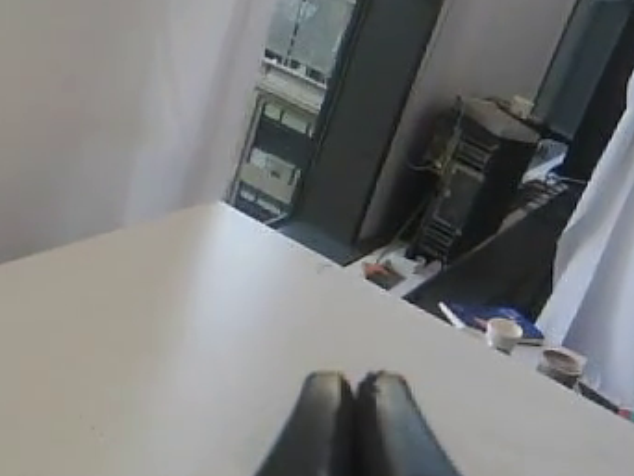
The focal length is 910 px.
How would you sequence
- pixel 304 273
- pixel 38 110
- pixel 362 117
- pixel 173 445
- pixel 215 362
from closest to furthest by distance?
pixel 173 445 → pixel 215 362 → pixel 38 110 → pixel 304 273 → pixel 362 117

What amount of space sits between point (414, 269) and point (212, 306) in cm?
181.2

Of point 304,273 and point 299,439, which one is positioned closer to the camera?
point 299,439

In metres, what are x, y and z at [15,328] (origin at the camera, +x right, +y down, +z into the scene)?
(-0.214, 0.064, 0.663)

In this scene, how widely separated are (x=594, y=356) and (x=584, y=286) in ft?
0.567

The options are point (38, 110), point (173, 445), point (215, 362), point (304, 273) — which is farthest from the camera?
point (304, 273)

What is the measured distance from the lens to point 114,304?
72.8cm

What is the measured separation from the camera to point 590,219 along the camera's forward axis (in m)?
2.205

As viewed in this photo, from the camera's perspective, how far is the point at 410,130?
250.8cm

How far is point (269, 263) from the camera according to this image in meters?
0.867

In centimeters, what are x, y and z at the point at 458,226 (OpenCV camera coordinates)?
(41.1, -3.2, 263.2)

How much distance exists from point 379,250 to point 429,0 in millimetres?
712

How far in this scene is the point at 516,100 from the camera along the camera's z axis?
2860 mm

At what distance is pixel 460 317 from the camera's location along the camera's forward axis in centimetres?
218.4

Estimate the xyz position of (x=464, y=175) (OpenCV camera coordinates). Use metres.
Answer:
(0.424, -0.181, 2.602)

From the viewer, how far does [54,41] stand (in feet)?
2.460

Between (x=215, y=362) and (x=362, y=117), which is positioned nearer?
(x=215, y=362)

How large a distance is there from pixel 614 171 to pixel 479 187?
0.507 m

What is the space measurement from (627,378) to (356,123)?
3.167ft

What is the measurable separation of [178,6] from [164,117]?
0.389ft

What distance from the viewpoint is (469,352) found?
2.669 feet

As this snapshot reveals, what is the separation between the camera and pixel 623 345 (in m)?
2.148

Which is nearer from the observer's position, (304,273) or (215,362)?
(215,362)
